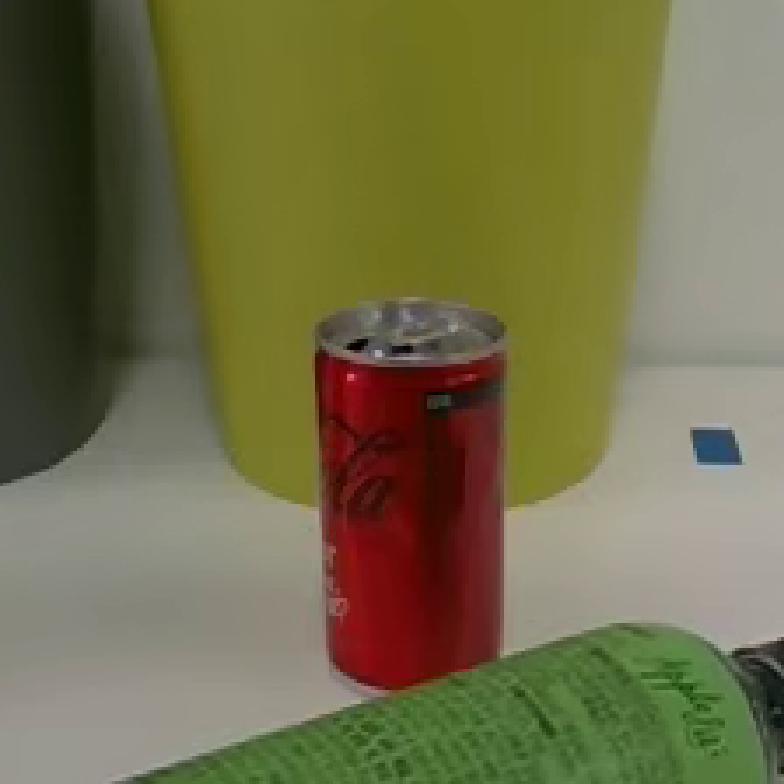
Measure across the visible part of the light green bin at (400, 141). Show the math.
Physical size ≈ 16.7 cm
Edges: (171, 164), (644, 177)
Apparent size = √((644 - 171)² + (177 - 164)²) = 473 px
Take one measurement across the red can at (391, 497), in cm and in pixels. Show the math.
Physical size ≈ 5.0 cm
Edges: (320, 497), (502, 497)
Apparent size = 502 - 320 = 182 px
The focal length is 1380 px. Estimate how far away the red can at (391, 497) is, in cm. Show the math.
Distance from the camera = focal length × physical size / apparent size = 1380 × 5.0 / 182 = 37.9 cm
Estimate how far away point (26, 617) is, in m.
0.426
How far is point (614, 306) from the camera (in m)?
0.518
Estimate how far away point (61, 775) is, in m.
0.355
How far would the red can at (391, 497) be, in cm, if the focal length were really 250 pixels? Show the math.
Distance from the camera = focal length × physical size / apparent size = 250 × 5.0 / 182 = 6.9 cm
